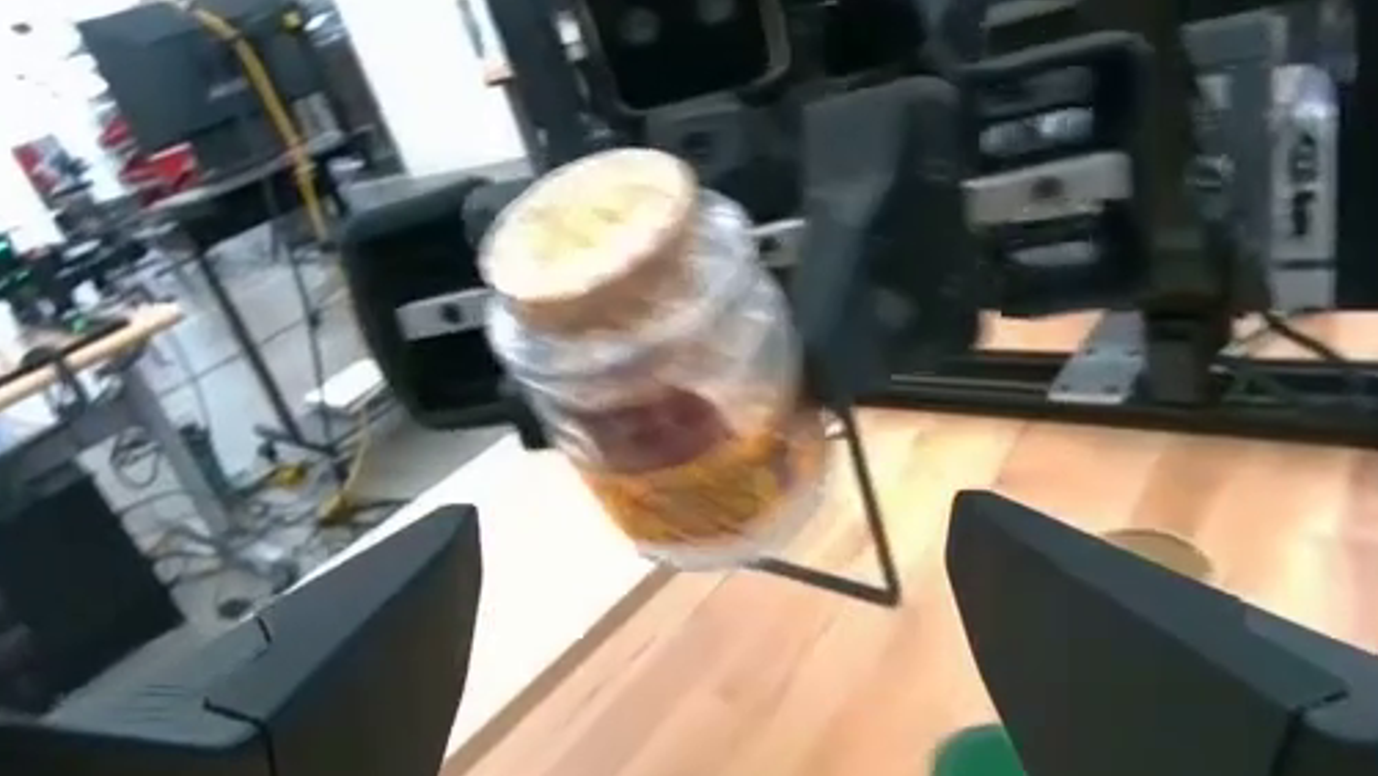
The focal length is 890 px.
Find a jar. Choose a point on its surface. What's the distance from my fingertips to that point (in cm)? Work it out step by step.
Where the fingertips would meet: pixel (716, 550), depth ≈ 11.0 cm
Jar: pixel (642, 334), depth ≈ 10.5 cm
Ahead = object depth - fingertip depth = 10.5 - 11.0 = -0.5 cm
Right of the fingertips ≈ -0.9 cm
Down from the fingertips ≈ -2.6 cm
Distance = sqrt(ahead^2 + right^2 + down^2) = sqrt((-0.5)^2 + (-0.9)^2 + (-2.6)^2) = 2.8 cm
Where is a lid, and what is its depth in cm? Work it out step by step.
Pixel: (587, 238)
Edge pixels: (511, 310), (683, 163)
Span in the image = sqrt((683 - 511)^2 + (310 - 163)^2) = 226 px
Physical span ≈ 2.8 cm
Depth = focal length * physical span / span in the image = 890 * 2.8 / 226 = 11.0 cm
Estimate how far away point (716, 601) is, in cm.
61.2
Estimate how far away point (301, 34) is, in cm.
266.3
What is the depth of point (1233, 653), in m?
0.068
